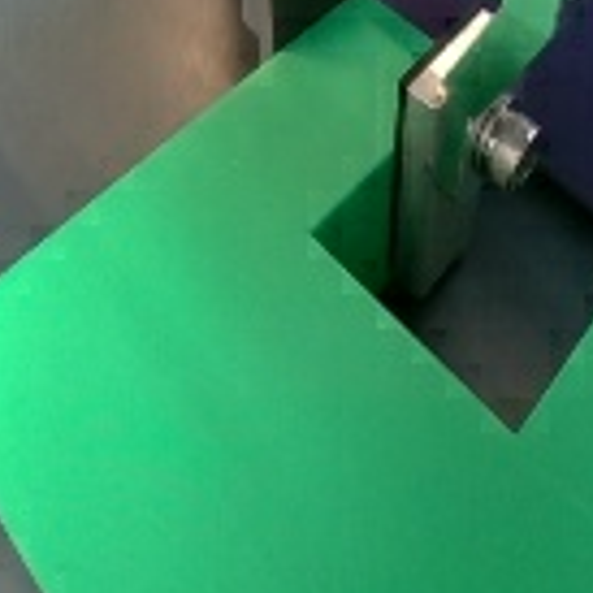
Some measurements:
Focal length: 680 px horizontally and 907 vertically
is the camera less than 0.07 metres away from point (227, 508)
No.

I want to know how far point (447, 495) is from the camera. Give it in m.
That's 0.089 metres.

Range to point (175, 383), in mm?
Close to 99 millimetres.

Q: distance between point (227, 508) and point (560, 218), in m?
Roughly 0.103 metres.

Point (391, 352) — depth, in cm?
Around 10.0 centimetres.

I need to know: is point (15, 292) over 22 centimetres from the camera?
No.

